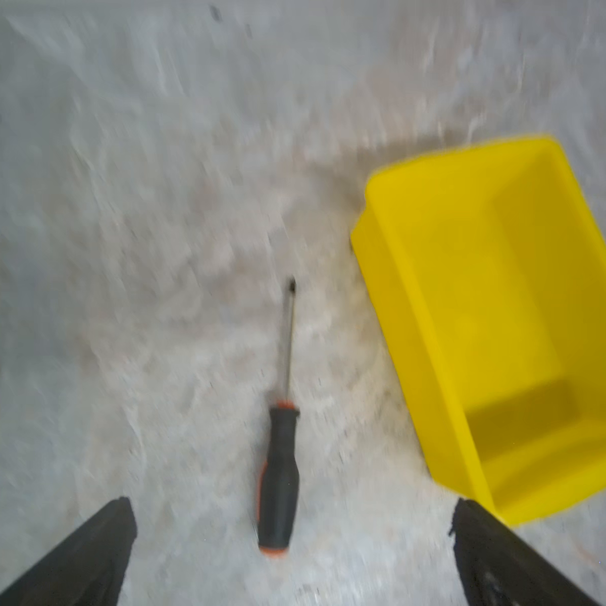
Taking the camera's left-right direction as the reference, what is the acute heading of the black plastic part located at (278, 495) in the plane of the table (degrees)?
83°
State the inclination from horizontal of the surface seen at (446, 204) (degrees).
67°
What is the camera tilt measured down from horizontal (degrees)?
73°
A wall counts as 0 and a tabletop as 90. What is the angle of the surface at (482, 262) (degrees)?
89°
